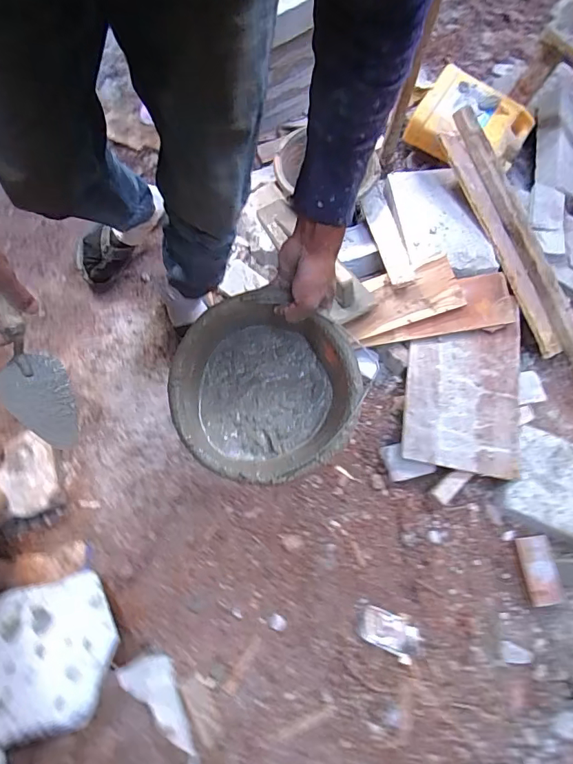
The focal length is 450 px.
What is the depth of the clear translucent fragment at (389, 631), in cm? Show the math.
Edges: (358, 614), (419, 649)
True size ≈ 13.8 cm
Apparent size = sqrt((419 - 358)^2 + (649 - 614)^2) = 70 px
Depth = focal length * true size / apparent size = 450 * 13.8 / 70 = 88.7 cm
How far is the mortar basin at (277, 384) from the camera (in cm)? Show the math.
Edges: (268, 285), (267, 485)
True size ≈ 28.4 cm
Apparent size = sqrt((268 - 267)^2 + (485 - 285)^2) = 200 px
Depth = focal length * true size / apparent size = 450 * 28.4 / 200 = 63.9 cm
